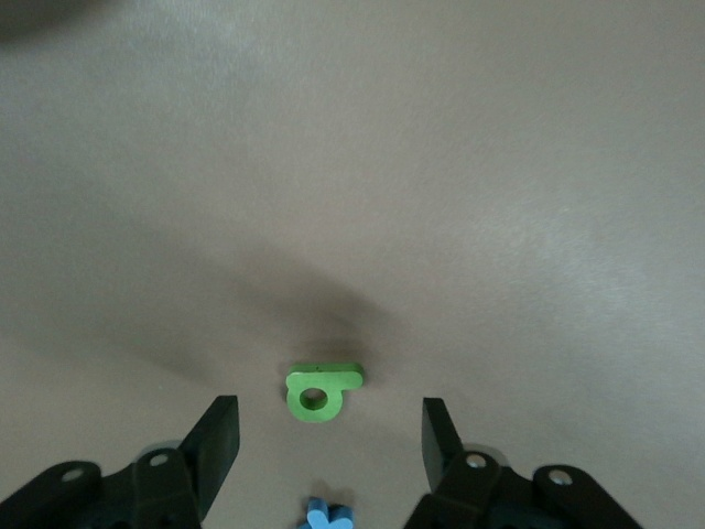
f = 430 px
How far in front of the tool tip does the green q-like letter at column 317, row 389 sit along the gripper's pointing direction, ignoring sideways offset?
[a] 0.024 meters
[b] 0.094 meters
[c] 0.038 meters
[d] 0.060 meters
a
